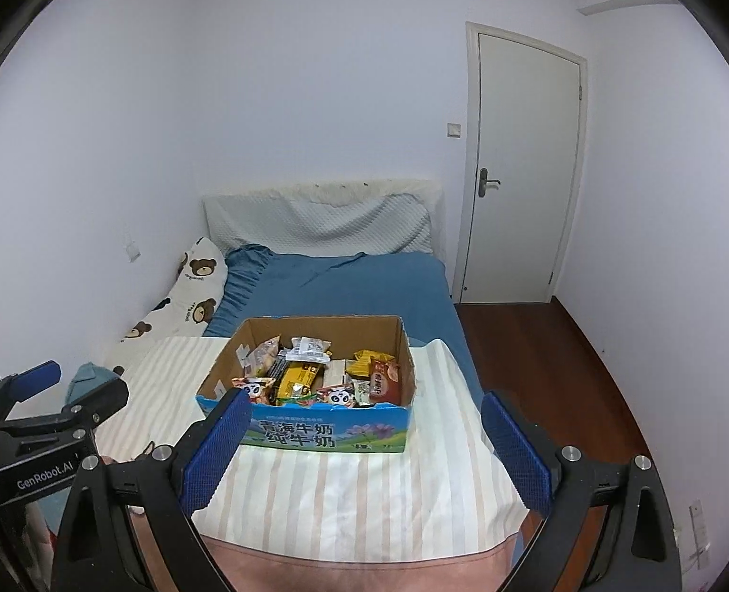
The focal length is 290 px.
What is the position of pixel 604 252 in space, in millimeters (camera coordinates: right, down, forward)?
(1482, -287, 1341)

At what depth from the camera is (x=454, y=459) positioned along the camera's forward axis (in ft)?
1.226

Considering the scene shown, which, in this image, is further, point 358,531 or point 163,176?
point 163,176

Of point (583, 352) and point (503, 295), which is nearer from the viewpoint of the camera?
point (583, 352)

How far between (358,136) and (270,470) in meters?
1.606

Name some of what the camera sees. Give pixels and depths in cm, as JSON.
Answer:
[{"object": "shut door", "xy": [519, 175], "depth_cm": 153.8}]

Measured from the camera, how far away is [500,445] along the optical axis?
8.6 cm

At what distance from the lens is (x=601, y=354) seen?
1389 mm

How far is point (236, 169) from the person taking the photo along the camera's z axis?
1547 mm

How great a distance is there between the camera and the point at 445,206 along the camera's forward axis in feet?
5.508

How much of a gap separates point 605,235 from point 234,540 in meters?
2.097

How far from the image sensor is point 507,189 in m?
1.594

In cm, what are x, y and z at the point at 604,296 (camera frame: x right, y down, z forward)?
(149.6, -1.4, 136.8)

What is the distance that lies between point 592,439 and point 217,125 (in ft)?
8.917

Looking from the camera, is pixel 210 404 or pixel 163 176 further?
pixel 163 176

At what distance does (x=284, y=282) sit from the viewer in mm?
1481

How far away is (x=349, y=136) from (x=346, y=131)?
3.8 centimetres

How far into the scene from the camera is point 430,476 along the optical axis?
35.8 cm
